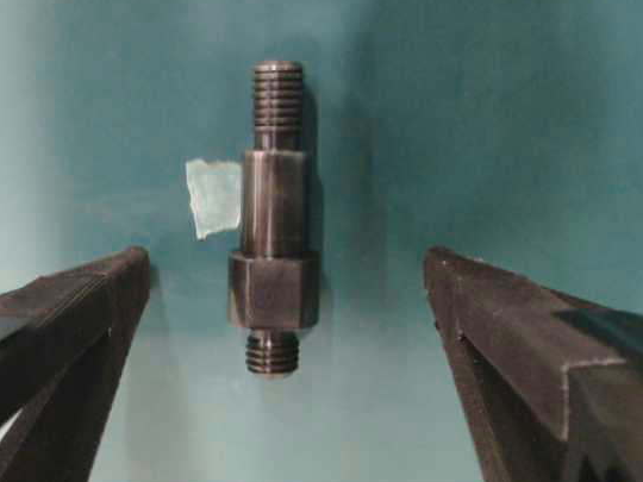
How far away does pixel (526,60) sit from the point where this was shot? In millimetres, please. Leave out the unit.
156
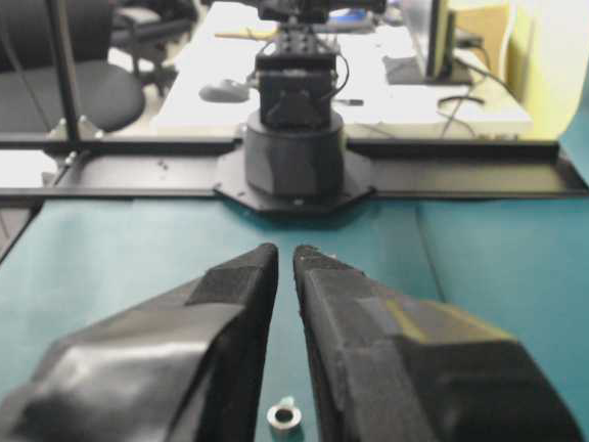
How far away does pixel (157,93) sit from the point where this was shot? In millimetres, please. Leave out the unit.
2419
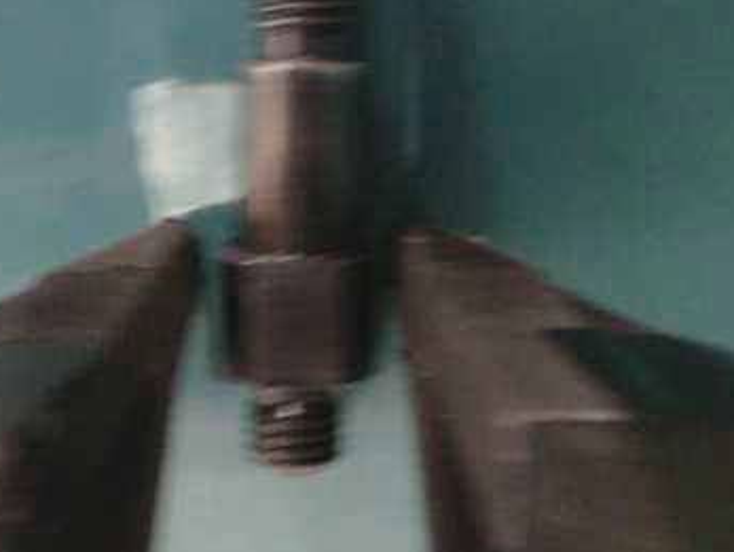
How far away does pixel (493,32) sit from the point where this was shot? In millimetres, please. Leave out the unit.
151
